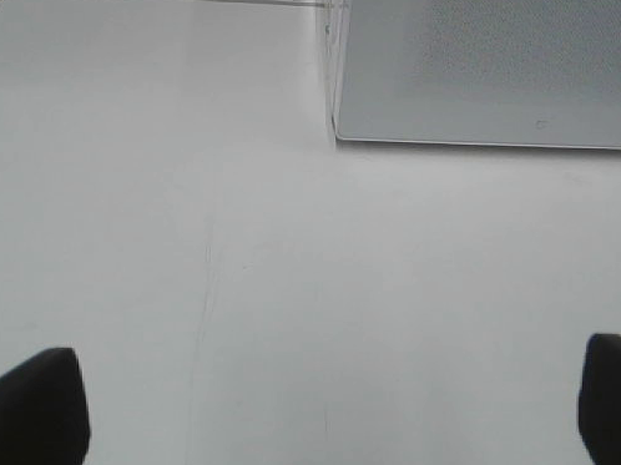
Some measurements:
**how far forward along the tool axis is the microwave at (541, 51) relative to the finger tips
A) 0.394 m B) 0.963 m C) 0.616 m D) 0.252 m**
A)

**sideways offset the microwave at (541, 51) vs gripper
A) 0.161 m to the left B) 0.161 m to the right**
B)

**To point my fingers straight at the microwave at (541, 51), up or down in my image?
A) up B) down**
A)

